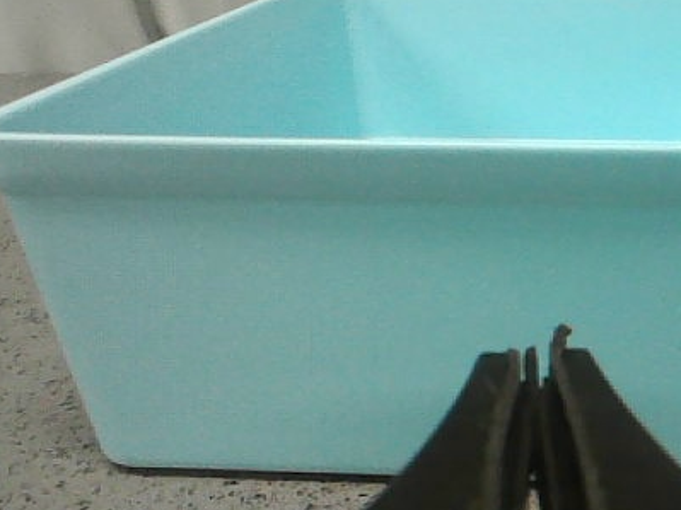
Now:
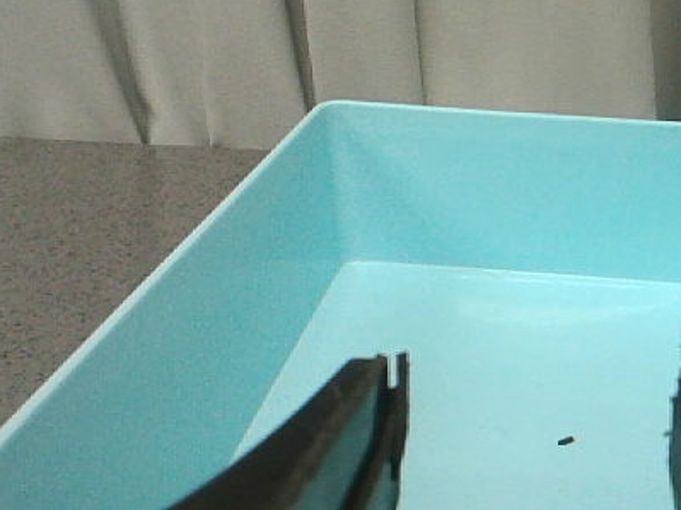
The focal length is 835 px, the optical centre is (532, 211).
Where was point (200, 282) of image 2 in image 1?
[216, 70]
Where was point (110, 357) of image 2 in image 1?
[126, 88]
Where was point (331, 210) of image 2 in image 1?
[348, 80]
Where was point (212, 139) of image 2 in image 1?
hidden
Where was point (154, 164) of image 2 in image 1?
hidden
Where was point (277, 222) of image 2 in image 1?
[293, 59]
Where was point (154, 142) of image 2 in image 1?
hidden
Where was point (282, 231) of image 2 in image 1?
[298, 71]
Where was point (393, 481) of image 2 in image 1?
on the gripper
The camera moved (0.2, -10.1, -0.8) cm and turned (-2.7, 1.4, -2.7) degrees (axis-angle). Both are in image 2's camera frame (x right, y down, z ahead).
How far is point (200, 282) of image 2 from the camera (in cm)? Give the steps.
Same point in image 1: (216, 70)
Lens distortion: small
With the camera's turn undone = (216, 70) rotated by (2.7, -1.4, 2.7) degrees = (197, 12)
Parallax in y = 12 - 282 = -270 px
Pixels from centre = 12 - 211 = -199 px
Depth = (focal length * move down - pixels from centre * move ahead) / parallax = (835 * (-10.1) - (-199) * (-0.8)) / (-270) = (-8433.5 - 159.2) / (-270) = -8592.7 / (-270) = 31.8 cm
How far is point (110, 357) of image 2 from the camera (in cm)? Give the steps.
Same point in image 1: (126, 88)
Lens distortion: small
With the camera's turn undone = (126, 88) rotated by (2.7, -1.4, 2.7) degrees = (104, 26)
Parallax in y = 26 - 357 = -331 px
Pixels from centre = 26 - 211 = -185 px
Depth = (focal length * move down - pixels from centre * move ahead) / parallax = (835 * (-10.1) - (-185) * (-0.8)) / (-331) = (-8433.5 - 148) / (-331) = -8581.5 / (-331) = 25.9 cm
